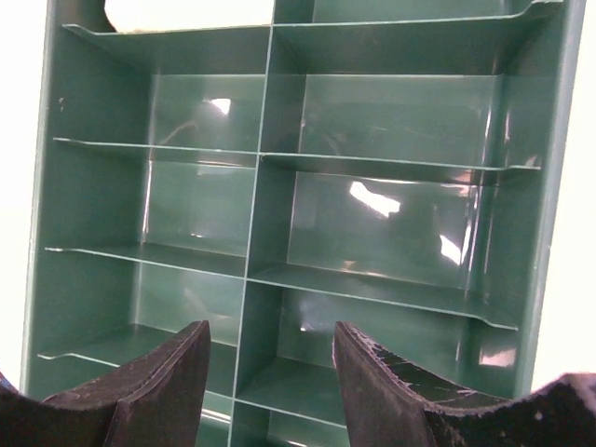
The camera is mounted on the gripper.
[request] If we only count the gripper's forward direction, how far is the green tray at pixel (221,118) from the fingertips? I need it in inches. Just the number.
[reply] 6.5
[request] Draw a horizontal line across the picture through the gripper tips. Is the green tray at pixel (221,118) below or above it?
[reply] above
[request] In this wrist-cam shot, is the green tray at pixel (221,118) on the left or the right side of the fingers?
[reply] left
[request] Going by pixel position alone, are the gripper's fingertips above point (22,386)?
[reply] yes
